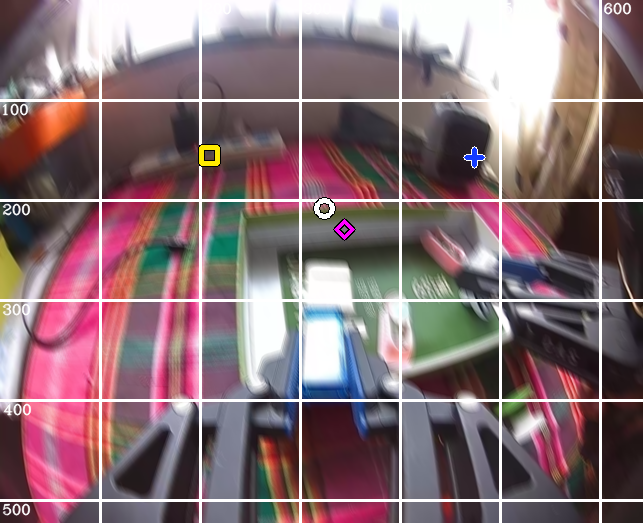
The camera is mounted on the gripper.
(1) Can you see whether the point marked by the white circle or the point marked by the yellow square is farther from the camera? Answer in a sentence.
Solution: The farther one is the point marked by the yellow square.
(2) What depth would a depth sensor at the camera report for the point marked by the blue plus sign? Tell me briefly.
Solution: Roughly 312 mm from the viewpoint.
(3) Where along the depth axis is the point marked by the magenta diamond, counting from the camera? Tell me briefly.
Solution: Estimated at 226 mm.
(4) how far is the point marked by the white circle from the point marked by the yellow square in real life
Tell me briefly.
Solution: Approximately 240 mm.
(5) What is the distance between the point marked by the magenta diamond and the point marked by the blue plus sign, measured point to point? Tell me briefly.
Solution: Roughly 283 mm in a straight line.
